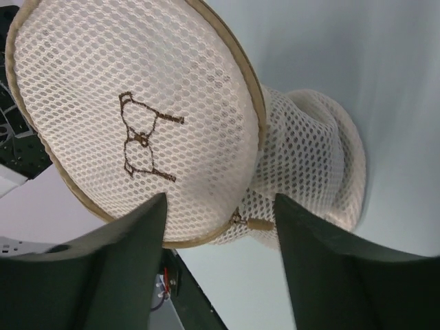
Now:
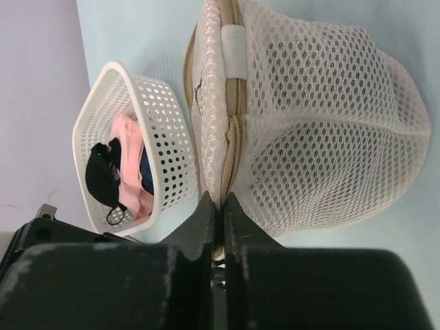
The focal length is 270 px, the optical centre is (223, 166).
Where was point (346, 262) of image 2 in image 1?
on the gripper
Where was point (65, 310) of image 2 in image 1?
on the gripper
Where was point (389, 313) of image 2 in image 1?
on the gripper
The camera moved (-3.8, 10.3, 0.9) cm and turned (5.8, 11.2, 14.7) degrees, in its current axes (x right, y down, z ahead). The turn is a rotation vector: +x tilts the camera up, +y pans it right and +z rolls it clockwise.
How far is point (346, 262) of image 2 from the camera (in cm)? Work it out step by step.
In image 1: it moves with the camera, so can't triangulate
Estimated depth ≈ 3.3 cm
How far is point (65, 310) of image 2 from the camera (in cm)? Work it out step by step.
In image 1: it moves with the camera, so can't triangulate
Estimated depth ≈ 3.0 cm
